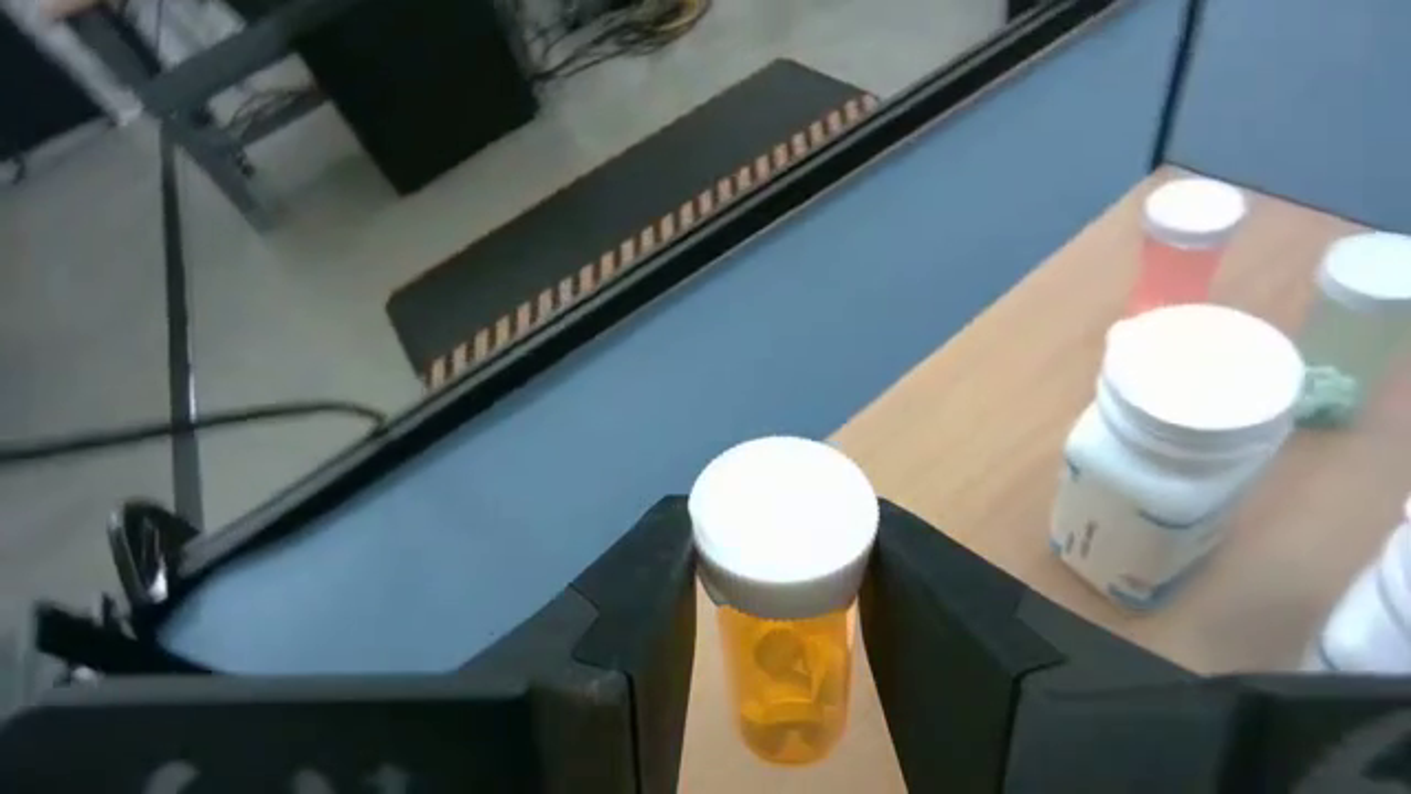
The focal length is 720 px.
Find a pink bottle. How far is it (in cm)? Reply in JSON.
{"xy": [1193, 212], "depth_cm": 22.1}
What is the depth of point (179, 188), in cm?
301.0
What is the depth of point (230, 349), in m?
2.101
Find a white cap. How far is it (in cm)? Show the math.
Pixel: (781, 506)
Edges: (693, 528), (876, 528)
Size in pixels = 876 - 693 = 183 px
Real size ≈ 2.4 cm
Distance from the camera = focal length × real size / size in pixels = 720 × 2.4 / 183 = 9.4 cm
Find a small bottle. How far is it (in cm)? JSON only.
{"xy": [1182, 428], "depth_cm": 15.8}
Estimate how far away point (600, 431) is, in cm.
37.7
